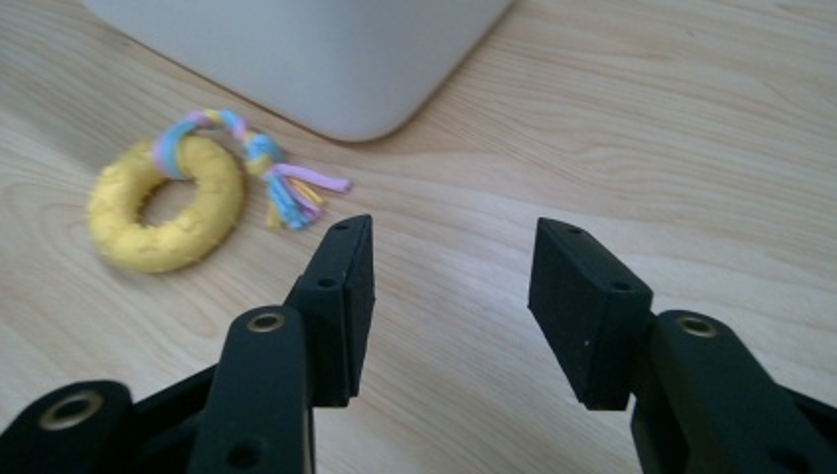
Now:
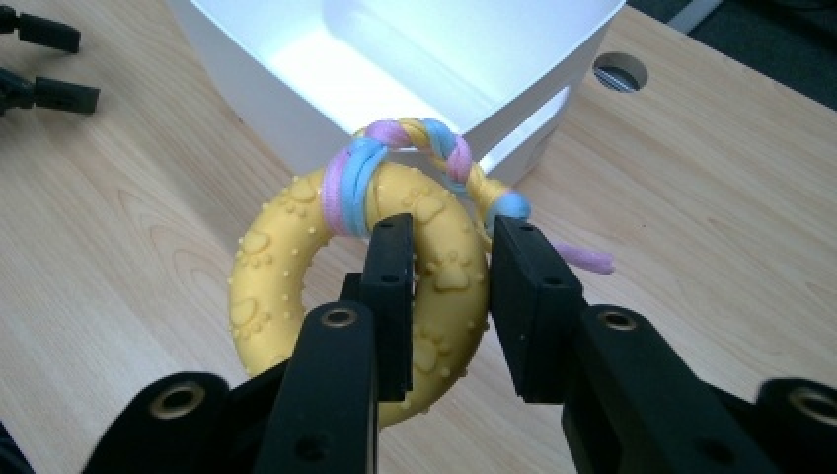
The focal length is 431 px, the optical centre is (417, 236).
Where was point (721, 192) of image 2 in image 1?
out of view
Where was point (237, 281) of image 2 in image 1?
moved
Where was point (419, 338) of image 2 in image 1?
moved
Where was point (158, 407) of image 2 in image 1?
on the gripper
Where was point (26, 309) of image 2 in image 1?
out of view
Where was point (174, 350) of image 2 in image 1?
[42, 338]
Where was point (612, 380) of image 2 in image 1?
on the gripper
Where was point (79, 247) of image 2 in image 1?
out of view
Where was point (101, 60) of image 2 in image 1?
out of view
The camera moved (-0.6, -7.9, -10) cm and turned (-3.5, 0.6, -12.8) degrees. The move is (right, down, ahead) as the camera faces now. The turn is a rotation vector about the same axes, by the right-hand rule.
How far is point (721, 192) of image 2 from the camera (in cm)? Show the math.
In image 1: out of view, so can't triangulate
Estimated depth ≈ 33.6 cm
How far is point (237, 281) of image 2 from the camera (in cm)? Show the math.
In image 1: it moved, so can't triangulate
Estimated depth ≈ 10.7 cm
